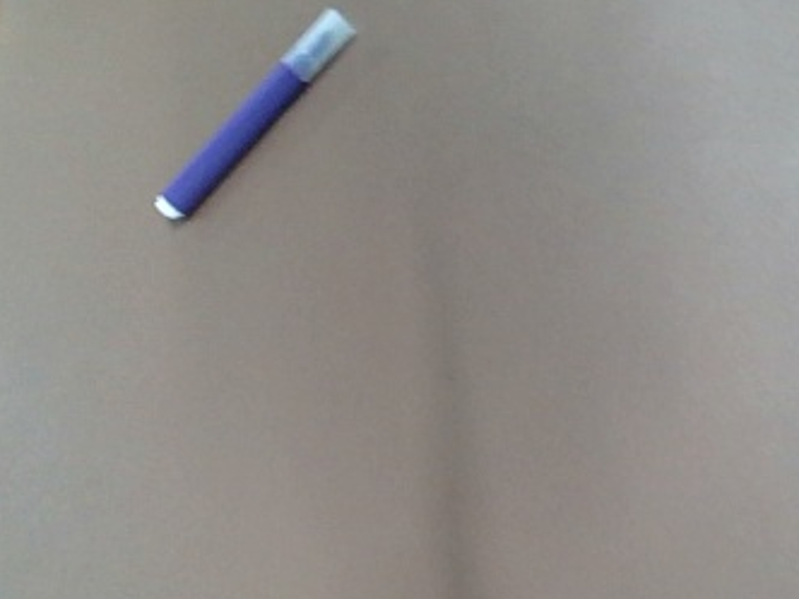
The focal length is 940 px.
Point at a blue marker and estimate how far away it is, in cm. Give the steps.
Position in the image: (333, 32)
Endpoints: (166, 215), (343, 18)
Size in the image = sqrt((343 - 166)^2 + (215 - 18)^2) = 265 px
True size ≈ 13.0 cm
Distance = focal length * true size / size in the image = 940 * 13.0 / 265 = 46.1 cm
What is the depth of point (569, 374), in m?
0.375
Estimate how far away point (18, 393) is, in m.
0.493
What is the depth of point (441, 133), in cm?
42.2
